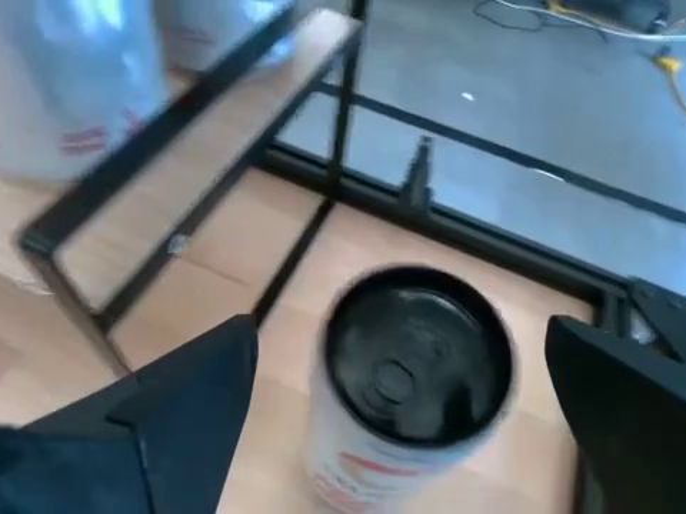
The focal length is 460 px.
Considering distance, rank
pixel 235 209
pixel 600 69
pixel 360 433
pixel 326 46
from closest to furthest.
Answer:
pixel 360 433 < pixel 326 46 < pixel 235 209 < pixel 600 69

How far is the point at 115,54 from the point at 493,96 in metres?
2.039

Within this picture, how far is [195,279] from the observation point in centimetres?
30.8

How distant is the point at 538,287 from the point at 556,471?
126mm

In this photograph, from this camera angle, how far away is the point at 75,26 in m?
0.122

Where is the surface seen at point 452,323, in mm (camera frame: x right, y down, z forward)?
(31, 19, 130)

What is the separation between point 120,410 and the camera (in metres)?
0.062

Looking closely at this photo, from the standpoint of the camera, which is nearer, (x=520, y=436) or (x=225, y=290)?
(x=520, y=436)

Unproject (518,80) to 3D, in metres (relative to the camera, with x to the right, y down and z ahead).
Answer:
(0.789, -0.794, 2.032)

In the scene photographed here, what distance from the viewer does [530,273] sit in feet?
1.089

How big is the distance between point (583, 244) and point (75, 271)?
1651 mm

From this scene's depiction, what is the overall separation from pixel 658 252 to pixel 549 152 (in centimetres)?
53.7

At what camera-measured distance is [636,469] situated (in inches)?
3.02

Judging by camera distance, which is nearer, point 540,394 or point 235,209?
point 540,394

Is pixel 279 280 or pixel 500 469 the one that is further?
pixel 279 280

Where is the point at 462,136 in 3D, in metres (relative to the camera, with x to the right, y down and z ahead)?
(0.463, -0.467, 1.762)

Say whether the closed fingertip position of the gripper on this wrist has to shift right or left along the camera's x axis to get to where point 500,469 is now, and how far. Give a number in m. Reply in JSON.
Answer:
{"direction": "right", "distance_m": 0.074}

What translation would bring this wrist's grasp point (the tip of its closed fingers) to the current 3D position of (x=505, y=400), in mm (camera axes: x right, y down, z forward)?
(27, 19, 9)

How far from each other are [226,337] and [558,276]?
29.6 centimetres

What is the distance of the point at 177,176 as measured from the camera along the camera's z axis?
16.2 centimetres

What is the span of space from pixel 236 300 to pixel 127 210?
157 millimetres

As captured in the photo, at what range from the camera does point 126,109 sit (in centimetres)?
14.4

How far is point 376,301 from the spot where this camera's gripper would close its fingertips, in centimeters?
2.3

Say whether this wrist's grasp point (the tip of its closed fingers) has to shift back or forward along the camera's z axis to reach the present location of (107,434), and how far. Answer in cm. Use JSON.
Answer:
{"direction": "back", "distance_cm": 5.4}

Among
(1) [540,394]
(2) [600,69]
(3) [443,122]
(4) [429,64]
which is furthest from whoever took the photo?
(2) [600,69]

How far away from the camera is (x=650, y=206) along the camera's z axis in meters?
1.656

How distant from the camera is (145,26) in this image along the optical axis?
5.66 inches
